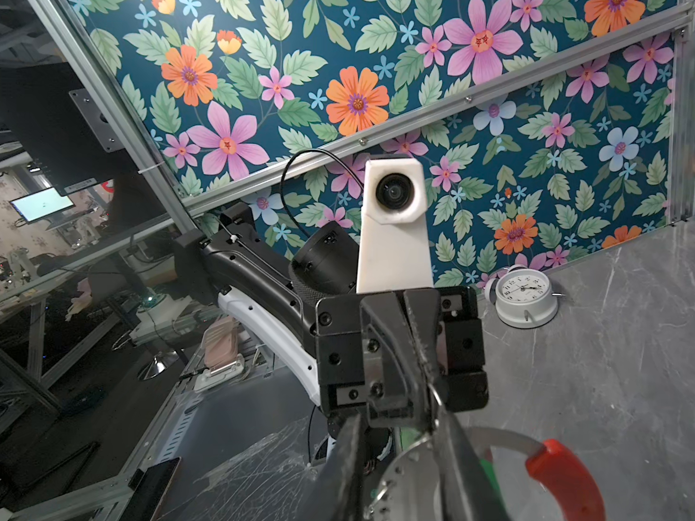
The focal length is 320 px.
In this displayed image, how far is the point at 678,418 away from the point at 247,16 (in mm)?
838

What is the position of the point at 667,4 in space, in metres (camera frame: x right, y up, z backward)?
(0.590, 0.447, -0.479)

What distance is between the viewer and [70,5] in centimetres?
56.5

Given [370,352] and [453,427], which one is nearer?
[453,427]

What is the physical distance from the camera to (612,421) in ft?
1.23

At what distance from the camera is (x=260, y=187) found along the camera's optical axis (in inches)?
25.43

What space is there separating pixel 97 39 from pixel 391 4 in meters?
0.49

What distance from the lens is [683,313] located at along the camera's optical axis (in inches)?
17.03

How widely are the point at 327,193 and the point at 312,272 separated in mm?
424

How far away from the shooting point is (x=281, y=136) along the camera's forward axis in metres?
0.63

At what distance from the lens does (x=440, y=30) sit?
21.05 inches

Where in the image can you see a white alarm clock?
[526,295]

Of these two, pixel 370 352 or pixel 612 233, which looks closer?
pixel 370 352

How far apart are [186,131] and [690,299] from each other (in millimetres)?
930

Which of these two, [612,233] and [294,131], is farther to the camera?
[612,233]

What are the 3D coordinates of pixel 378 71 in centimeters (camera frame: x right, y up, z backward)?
(6.1, 32.6, -57.1)

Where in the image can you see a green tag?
[489,470]

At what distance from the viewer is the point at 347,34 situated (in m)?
0.55

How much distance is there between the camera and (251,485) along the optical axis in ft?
1.84
